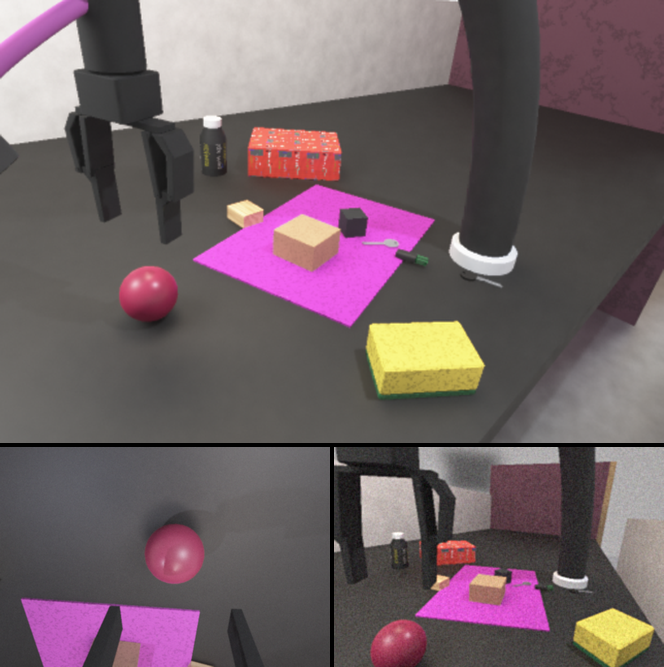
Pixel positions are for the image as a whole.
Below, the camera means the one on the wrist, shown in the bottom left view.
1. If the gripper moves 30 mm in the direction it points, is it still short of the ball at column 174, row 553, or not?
Yes.
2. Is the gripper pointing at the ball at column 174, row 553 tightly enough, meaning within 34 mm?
Yes.
